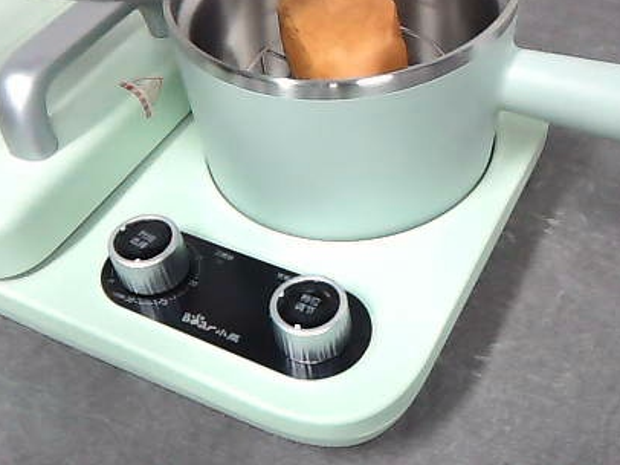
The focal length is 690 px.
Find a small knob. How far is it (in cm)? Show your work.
Location: (148, 253)
Edge pixels: (131, 219), (167, 291)
Apparent size = √((167 − 131)² + (291 − 219)²) = 80 px
Actual size ≈ 3.7 cm
Distance = focal length × actual size / apparent size = 690 × 3.7 / 80 = 31.9 cm
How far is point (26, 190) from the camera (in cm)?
31.8
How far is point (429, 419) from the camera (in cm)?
33.2
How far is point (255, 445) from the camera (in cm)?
33.0
